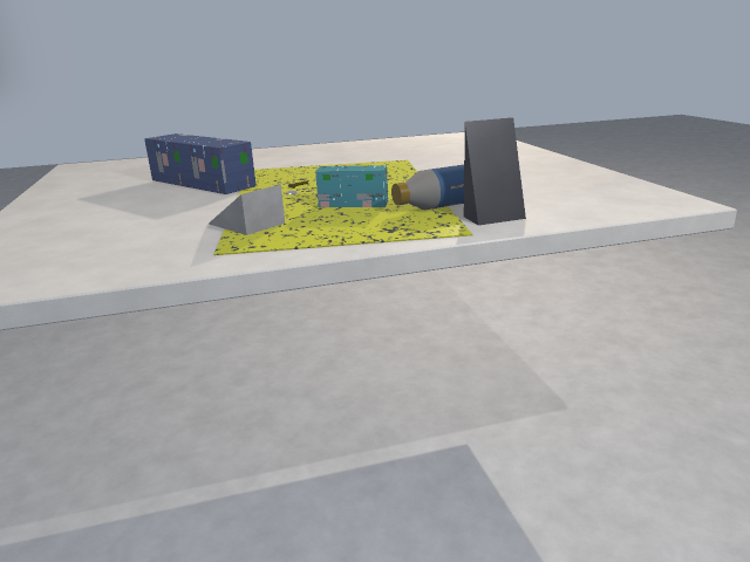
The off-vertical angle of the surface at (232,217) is 0°.
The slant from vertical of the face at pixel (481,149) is 19°.
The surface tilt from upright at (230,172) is 0°.
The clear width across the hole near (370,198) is 1.5 centimetres.
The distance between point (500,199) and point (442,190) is 8.2 centimetres.
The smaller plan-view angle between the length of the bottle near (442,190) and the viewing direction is 66°.
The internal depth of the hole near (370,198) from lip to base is 0.3 centimetres.
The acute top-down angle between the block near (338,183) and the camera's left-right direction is 8°.
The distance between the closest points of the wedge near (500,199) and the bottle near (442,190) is 2.9 centimetres.
